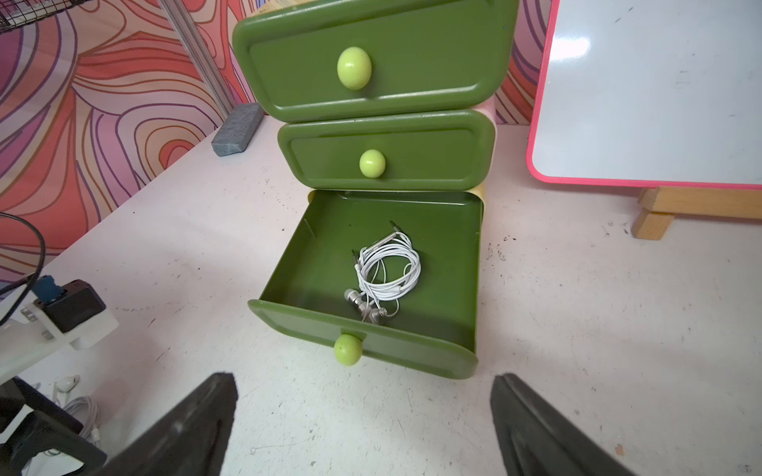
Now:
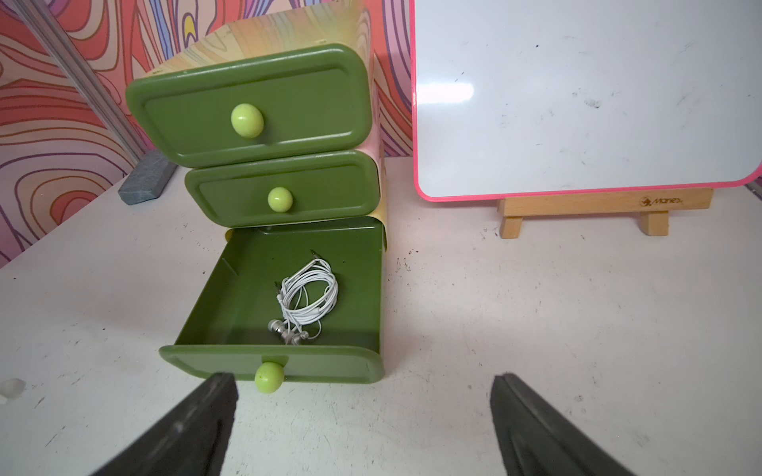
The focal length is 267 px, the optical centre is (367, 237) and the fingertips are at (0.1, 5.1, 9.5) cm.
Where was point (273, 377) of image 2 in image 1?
[352, 350]
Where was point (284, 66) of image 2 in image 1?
out of view
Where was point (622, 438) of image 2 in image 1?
out of view
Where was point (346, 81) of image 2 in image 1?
[487, 16]
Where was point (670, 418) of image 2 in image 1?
out of view
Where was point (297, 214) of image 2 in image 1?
[387, 182]
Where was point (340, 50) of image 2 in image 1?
out of view
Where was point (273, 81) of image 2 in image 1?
[391, 17]
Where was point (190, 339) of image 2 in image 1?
[272, 295]
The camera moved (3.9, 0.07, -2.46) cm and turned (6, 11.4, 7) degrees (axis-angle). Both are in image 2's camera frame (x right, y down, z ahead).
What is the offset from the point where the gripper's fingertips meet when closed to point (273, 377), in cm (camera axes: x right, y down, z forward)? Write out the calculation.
Match in image 1: (352, 350)
Lens distortion: small
With the camera's turn undone = (352, 350) rotated by (-6, -11.4, -7) degrees = (312, 393)
Disparity in x = 312 - 273 = 39 px
Pixels from centre = 312 - 367 = -55 px
Depth = (focal length × move right - pixels from centre × move ahead) / disparity = (267 × 3.9 - (-55) × (-2.46)) / 39 = (1041.3 - 135.3) / 39 = 906 / 39 = 23.2 cm
Right of the camera ≈ -8.2 cm
Down from the camera ≈ 11.4 cm
From the fingertips = (right, down, depth) - fingertips = (-8.2, 11.4, 23.2) - (0.1, 5.1, 9.5) = (-8.3, 6.3, 13.7) cm
Between the fingers? no
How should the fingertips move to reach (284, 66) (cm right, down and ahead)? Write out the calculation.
Match in image 1: out of view, so can't triangulate
Depth ≈ 20.4 cm
Right of the camera ≈ -6.3 cm
Down from the camera ≈ -12.2 cm
From the fingertips = (right, down, depth) - fingertips = (-6.3, -12.2, 20.4) - (0.1, 5.1, 9.5) = (-6.4, -17.3, 10.9) cm
Between the fingers? no
